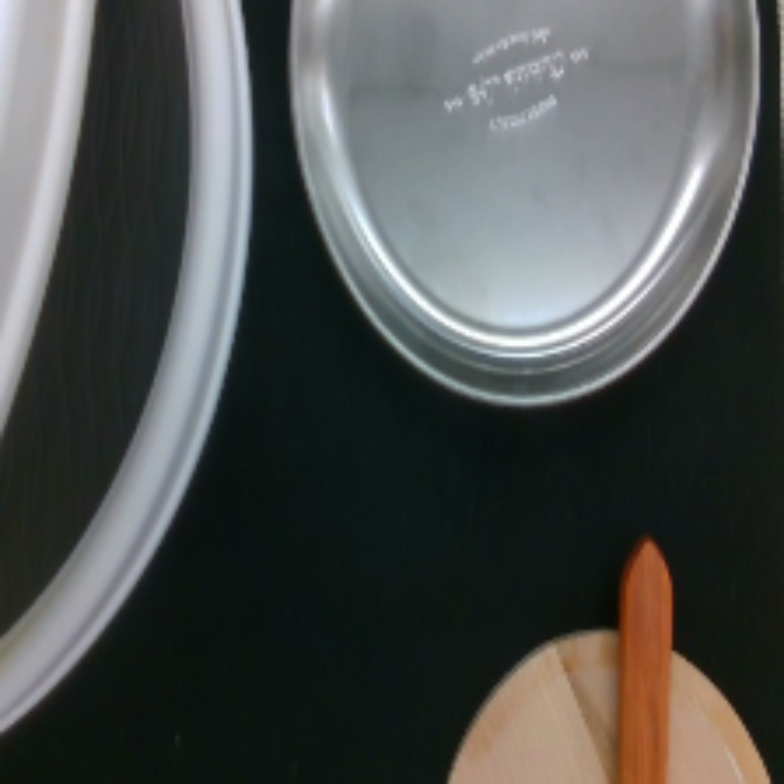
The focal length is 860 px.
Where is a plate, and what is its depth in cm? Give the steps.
Location: (526, 176)
Edge pixels: (313, 203), (736, 203)
Apparent size = 736 - 313 = 423 px
Real size ≈ 15.6 cm
Depth = focal length · real size / apparent size = 860 · 15.6 / 423 = 31.7 cm
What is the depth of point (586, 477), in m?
0.32
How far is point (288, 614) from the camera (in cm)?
31.7
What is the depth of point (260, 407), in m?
0.32
